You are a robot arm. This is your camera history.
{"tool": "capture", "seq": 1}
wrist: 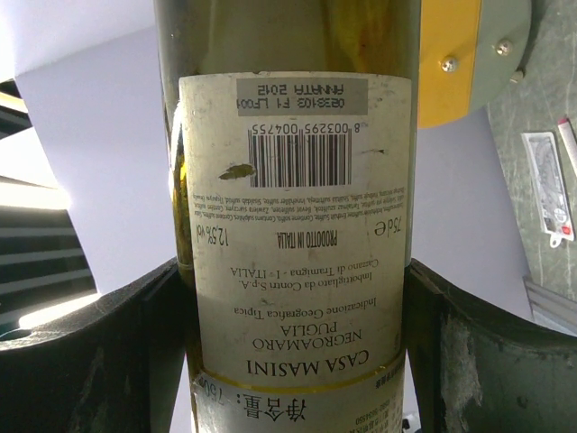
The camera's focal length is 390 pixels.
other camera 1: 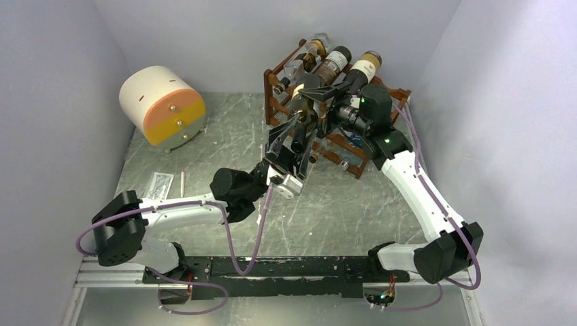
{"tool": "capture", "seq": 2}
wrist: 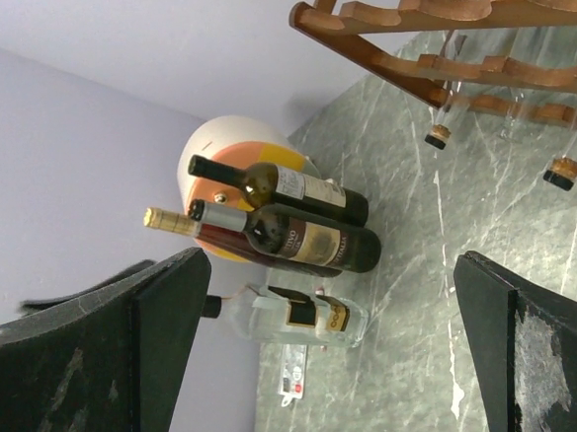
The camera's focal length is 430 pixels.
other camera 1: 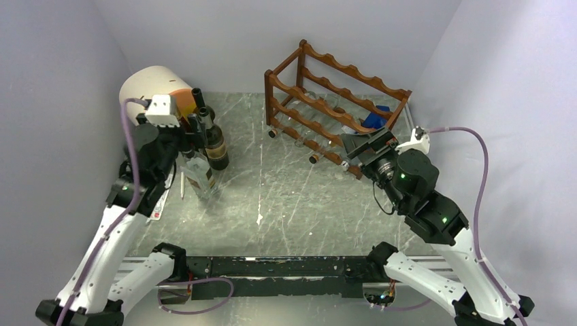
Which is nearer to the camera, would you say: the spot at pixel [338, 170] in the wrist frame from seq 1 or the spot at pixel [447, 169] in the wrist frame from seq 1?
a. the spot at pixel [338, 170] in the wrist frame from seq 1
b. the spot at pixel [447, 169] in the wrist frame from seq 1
a.
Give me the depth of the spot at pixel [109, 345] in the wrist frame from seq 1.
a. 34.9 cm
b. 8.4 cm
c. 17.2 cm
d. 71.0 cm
b.
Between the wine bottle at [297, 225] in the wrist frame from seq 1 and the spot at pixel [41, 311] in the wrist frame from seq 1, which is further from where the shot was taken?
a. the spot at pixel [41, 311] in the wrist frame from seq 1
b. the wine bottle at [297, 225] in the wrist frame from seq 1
a.
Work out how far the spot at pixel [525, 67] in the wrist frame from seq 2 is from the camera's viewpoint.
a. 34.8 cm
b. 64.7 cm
a.
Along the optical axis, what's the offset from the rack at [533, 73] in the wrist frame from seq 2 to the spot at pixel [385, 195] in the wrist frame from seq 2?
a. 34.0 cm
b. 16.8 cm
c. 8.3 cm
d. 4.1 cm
a.
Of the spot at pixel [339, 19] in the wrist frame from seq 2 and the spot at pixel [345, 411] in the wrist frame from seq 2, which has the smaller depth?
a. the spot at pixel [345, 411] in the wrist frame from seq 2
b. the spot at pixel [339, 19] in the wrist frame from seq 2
b.
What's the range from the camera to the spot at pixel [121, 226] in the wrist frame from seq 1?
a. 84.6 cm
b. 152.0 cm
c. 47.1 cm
a.
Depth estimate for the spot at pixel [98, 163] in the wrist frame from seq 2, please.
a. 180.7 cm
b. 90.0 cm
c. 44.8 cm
b.
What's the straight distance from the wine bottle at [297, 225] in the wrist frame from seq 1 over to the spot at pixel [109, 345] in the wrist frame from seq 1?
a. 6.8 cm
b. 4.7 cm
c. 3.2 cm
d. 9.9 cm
b.
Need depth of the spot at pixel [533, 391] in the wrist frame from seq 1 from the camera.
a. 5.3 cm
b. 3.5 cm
a.
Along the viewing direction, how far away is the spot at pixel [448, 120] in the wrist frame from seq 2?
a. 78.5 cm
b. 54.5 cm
b.
